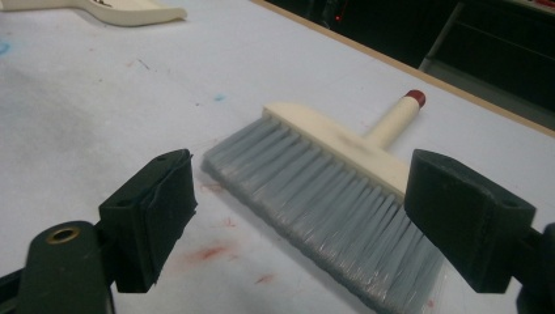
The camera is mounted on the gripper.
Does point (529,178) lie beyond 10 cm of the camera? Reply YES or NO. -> YES
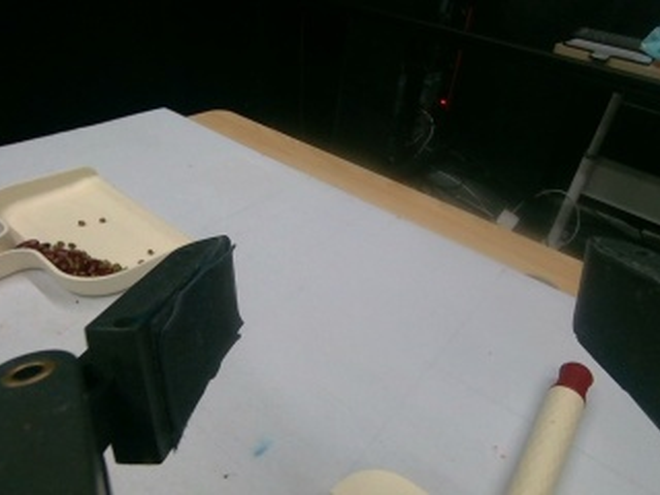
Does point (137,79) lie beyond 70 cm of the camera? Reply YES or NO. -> YES
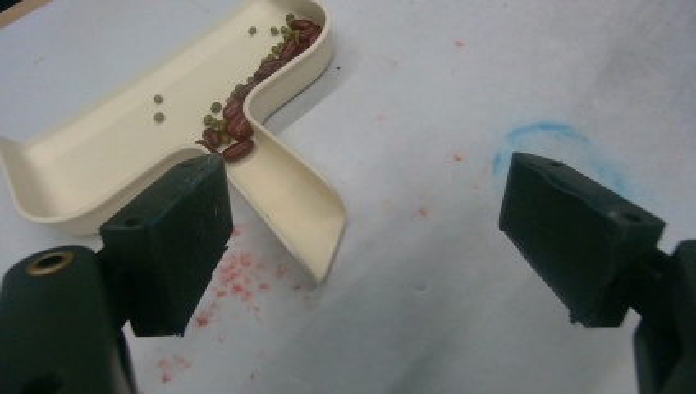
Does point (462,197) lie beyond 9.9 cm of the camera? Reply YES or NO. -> YES
